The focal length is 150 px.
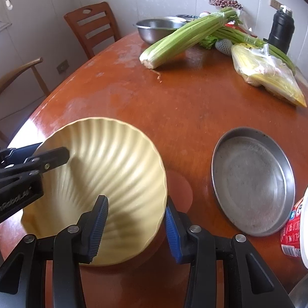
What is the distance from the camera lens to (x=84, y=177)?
0.142 meters

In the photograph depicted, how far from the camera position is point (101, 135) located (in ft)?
0.483

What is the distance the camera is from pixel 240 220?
5.67 inches

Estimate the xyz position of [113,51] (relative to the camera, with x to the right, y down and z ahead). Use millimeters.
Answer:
(-101, -285, 347)

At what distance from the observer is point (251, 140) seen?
189mm

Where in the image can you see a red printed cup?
[292,231]

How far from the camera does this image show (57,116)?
22.2cm

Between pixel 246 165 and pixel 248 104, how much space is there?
0.453ft

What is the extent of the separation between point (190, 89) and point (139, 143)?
0.175 meters

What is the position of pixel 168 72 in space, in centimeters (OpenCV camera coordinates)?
(3.3, -16.4, 28.0)

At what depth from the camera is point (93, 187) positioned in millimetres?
138

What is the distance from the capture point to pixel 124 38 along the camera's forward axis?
1.340 feet

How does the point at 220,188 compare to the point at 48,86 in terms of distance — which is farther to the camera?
the point at 48,86

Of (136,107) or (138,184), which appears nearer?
(138,184)

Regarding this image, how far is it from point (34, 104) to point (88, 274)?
1.013 meters

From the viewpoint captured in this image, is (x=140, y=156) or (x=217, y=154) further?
(x=217, y=154)

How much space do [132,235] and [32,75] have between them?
3.308 feet

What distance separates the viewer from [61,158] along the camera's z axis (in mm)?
136

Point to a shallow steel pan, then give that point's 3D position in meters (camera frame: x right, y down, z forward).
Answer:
(253, 181), at (0.129, 0.033, 0.167)
